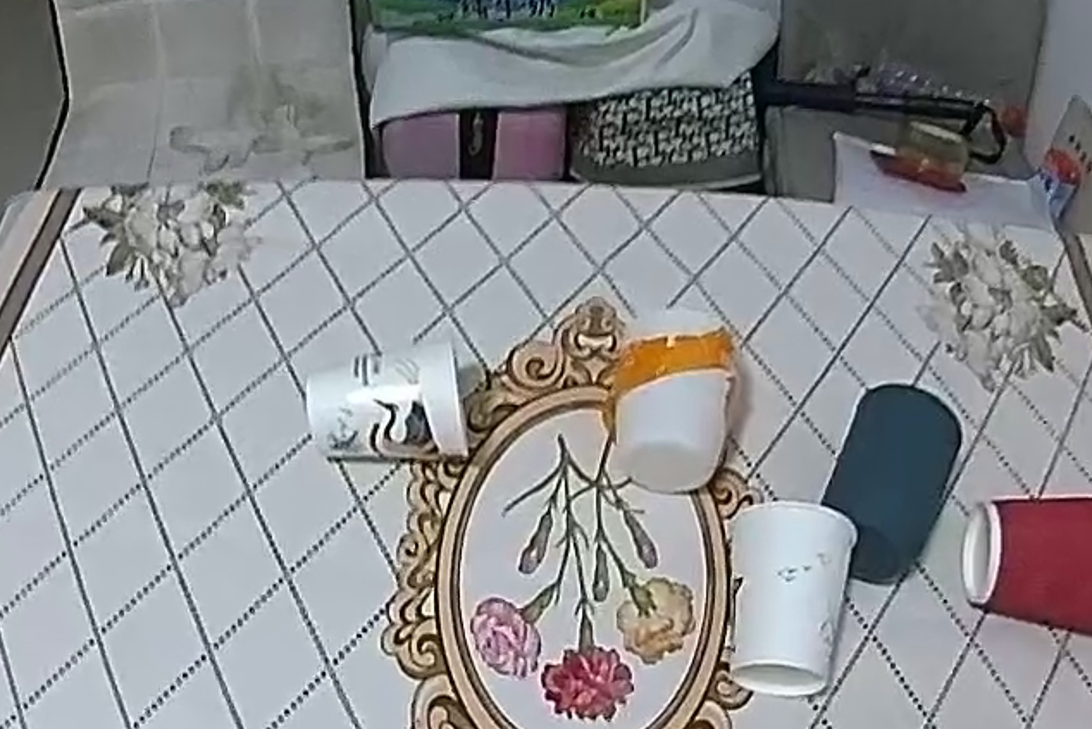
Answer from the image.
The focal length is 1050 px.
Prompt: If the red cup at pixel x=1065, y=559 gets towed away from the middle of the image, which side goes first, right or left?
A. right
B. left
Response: A

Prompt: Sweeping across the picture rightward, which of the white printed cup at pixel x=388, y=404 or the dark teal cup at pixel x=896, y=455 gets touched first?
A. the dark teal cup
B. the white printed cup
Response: B

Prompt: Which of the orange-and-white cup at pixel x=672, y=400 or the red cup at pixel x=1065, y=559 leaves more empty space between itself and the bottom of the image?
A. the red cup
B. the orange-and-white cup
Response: B

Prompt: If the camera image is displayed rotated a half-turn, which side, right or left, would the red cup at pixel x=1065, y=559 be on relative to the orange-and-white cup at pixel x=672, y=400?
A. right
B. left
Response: B

